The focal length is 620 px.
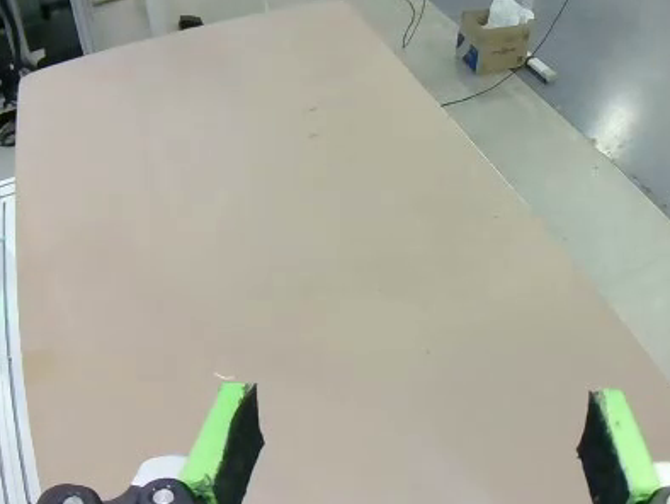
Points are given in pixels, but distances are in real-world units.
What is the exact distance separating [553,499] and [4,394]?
0.665 meters

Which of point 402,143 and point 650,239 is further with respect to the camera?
point 650,239

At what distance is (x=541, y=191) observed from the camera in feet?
6.580

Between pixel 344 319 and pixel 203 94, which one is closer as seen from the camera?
pixel 344 319

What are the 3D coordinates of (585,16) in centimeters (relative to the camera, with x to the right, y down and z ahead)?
(132.0, -124.2, 287.6)

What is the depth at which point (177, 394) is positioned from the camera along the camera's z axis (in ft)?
1.847

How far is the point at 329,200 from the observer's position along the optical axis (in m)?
0.726

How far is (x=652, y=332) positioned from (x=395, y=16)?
195.4cm

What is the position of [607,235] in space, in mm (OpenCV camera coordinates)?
(893, -45, 1867)

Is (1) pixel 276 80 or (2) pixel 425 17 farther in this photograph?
(2) pixel 425 17

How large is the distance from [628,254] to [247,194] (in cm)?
151.3

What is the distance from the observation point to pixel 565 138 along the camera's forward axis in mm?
2194

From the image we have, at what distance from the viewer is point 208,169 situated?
2.528ft

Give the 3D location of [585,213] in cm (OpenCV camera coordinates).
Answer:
(84.2, -12.2, 193.3)

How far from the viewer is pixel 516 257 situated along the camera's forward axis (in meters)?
0.659

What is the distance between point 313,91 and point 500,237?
36.9cm

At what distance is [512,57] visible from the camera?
2.396 meters

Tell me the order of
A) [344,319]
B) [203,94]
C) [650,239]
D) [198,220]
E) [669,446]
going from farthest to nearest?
[650,239] → [203,94] → [198,220] → [344,319] → [669,446]

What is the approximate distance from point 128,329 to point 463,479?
36.2cm

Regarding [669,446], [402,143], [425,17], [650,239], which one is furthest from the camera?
[425,17]

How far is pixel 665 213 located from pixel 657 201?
0.061 meters

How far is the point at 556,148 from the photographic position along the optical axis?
2155 millimetres

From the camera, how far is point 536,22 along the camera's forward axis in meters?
2.822
